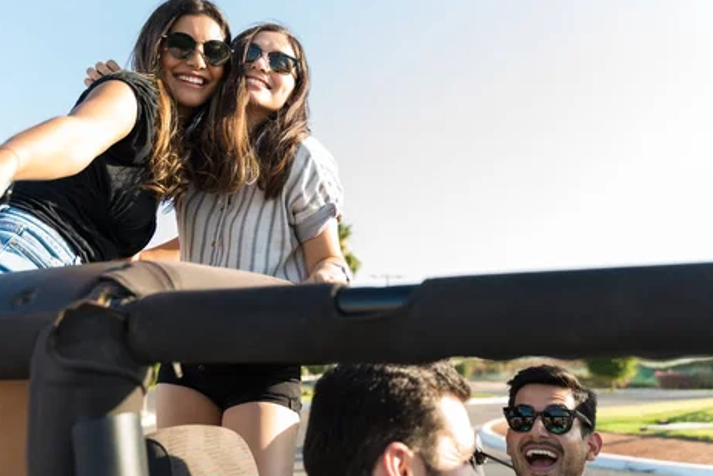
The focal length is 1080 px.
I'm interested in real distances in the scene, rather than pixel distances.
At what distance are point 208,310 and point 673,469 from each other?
38.6 feet

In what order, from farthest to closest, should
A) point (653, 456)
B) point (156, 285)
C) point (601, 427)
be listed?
point (601, 427), point (653, 456), point (156, 285)

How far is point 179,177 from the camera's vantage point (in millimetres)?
2336

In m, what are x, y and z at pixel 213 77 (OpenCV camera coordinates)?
(-0.34, -0.38, 2.53)

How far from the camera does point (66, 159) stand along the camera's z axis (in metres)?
1.67

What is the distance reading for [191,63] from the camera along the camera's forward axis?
97.6 inches

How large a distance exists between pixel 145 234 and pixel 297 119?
652 mm

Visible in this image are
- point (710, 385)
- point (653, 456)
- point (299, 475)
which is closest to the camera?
point (299, 475)

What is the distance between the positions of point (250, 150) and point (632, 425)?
15054mm

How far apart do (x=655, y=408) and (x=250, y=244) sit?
60.5 feet

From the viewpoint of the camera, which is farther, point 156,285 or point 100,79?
point 100,79

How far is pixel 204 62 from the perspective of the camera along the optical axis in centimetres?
250

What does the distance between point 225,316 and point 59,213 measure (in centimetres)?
100

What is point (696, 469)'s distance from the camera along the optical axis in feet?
38.8

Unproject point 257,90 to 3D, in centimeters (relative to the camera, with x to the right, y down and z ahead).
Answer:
(-24, -36, 262)

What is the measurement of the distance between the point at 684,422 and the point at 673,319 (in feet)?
53.9

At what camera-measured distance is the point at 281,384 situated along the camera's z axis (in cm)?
231

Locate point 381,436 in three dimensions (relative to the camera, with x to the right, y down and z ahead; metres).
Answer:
(0.04, 0.29, 1.58)

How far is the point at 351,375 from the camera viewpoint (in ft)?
5.28

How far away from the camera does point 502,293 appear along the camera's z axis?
3.26ft

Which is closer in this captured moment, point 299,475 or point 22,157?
point 22,157

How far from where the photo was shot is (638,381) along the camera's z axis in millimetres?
29346

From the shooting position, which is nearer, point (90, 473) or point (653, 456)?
point (90, 473)
